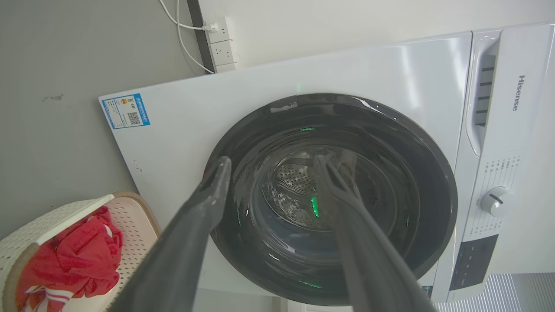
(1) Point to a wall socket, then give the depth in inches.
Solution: x=221, y=46, 41 inches
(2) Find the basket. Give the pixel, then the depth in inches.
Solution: x=130, y=216, 17 inches
